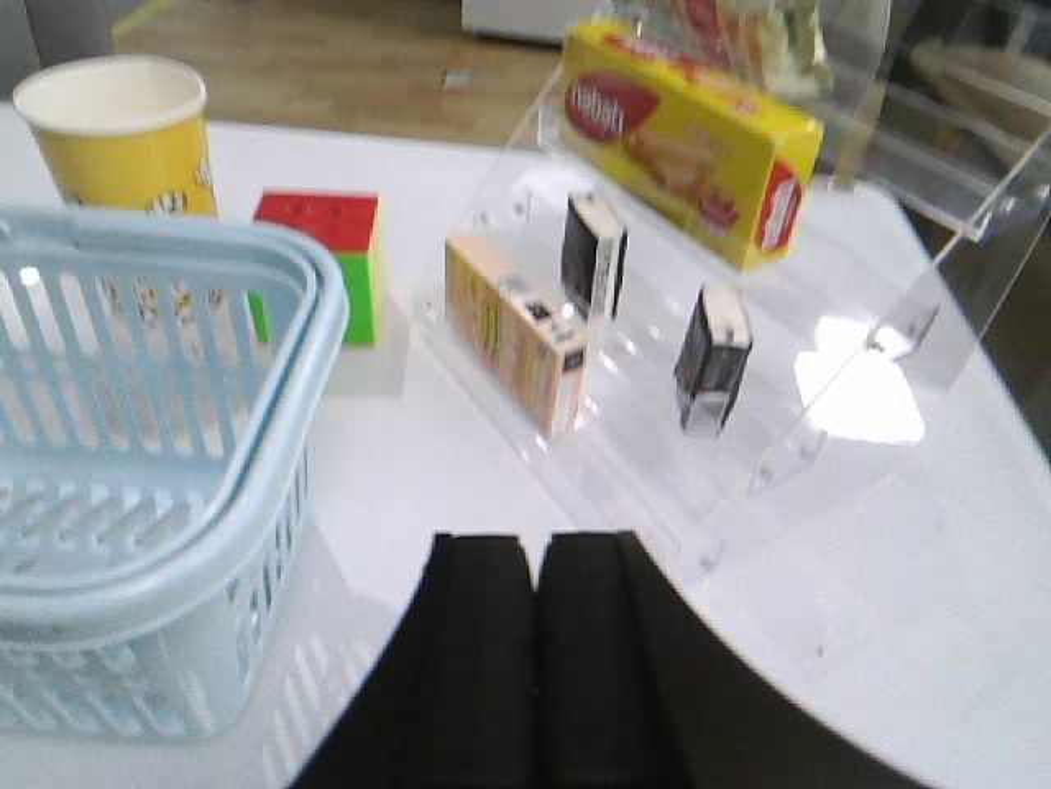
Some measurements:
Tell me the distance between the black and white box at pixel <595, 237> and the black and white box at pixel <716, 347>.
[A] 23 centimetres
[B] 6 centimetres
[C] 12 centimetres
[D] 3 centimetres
[C] 12 centimetres
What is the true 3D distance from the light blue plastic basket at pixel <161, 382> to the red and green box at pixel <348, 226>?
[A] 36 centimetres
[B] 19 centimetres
[B] 19 centimetres
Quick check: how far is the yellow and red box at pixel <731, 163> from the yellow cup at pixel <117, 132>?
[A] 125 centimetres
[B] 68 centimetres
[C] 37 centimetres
[C] 37 centimetres
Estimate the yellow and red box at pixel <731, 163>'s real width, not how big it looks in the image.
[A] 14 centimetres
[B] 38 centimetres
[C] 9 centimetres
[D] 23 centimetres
[C] 9 centimetres
